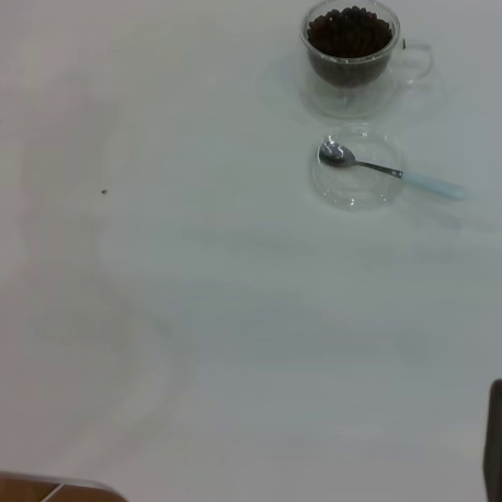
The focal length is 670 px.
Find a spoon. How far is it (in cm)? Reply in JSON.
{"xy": [335, 156], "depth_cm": 60.0}
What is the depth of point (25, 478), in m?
0.45
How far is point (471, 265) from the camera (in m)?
0.54
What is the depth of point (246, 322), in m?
0.51
